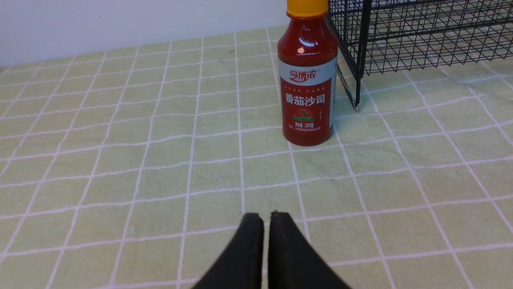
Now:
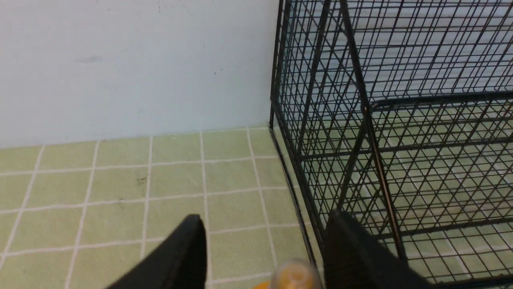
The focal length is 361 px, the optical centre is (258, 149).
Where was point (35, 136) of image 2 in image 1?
[166, 35]
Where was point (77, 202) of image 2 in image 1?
[196, 62]
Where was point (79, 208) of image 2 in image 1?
[198, 64]
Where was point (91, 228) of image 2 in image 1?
[206, 71]
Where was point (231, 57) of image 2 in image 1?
out of view
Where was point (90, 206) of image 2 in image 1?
[204, 63]
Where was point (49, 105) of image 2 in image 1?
[175, 10]
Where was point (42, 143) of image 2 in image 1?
[170, 40]
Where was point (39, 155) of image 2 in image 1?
[169, 45]
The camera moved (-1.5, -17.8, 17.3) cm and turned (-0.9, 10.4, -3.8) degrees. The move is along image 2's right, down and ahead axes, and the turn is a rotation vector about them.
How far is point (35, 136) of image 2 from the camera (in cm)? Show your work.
Same point in image 1: (166, 35)
Lens distortion: small
With the camera's turn undone = (166, 35) rotated by (0.9, -10.4, 3.8) degrees = (100, 13)
Parallax in y = 13 − 136 = -123 px
Pixels from centre = 13 − 149 = -136 px
Depth = (focal length × move down − pixels from centre × move ahead) / parallax = (361 × (-17.8) − (-136) × 17.3) / (-123) = (-6425.8 − (-2352.8)) / (-123) = -4073 / (-123) = 33.1 cm
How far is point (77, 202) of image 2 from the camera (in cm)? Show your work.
Same point in image 1: (196, 62)
Lens distortion: small
With the camera's turn undone = (196, 62) rotated by (0.9, -10.4, 3.8) degrees = (132, 45)
Parallax in y = 45 − 202 = -157 px
Pixels from centre = 45 − 149 = -104 px
Depth = (focal length × move down − pixels from centre × move ahead) / parallax = (361 × (-17.8) − (-104) × 17.3) / (-157) = (-6425.8 − (-1799.2)) / (-157) = -4626.6 / (-157) = 29.5 cm
